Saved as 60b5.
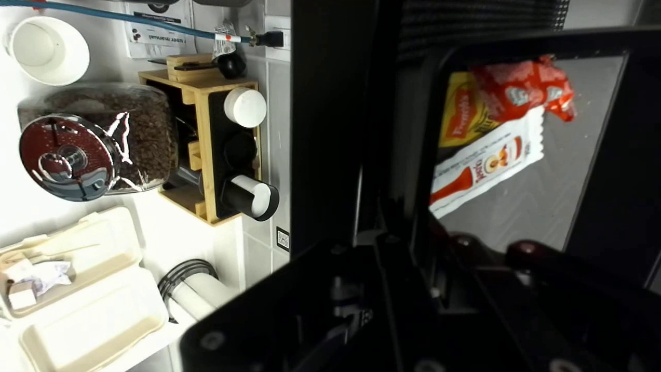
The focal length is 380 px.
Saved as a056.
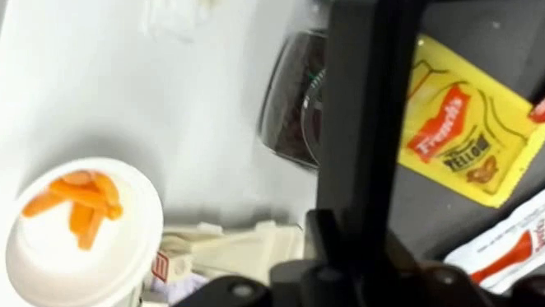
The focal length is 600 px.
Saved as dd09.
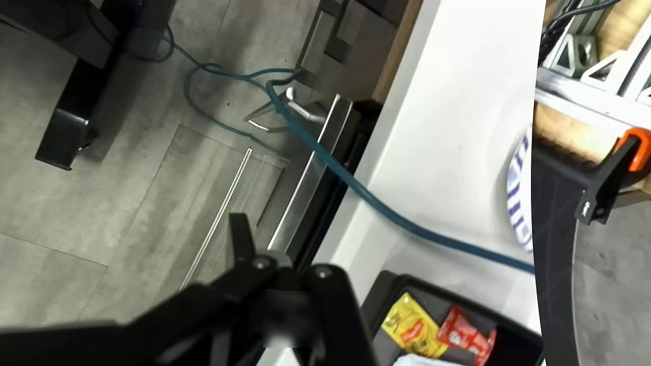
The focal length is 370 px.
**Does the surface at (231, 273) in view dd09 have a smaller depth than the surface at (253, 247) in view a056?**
yes

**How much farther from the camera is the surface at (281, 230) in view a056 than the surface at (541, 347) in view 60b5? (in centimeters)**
63.5 centimeters

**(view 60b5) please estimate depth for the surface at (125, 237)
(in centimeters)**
76.3 centimeters

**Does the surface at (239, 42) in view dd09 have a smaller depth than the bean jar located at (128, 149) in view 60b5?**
no

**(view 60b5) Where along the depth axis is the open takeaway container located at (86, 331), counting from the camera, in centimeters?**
75.0 centimeters

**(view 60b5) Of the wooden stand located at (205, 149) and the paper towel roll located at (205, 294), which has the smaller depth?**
the wooden stand

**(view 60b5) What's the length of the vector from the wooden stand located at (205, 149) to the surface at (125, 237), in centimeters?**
27.9 centimeters

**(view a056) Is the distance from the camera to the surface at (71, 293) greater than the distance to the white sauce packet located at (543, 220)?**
yes

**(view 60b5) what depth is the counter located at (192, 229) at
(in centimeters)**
89.8 centimeters

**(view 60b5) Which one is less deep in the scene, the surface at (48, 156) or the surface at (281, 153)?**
the surface at (48, 156)

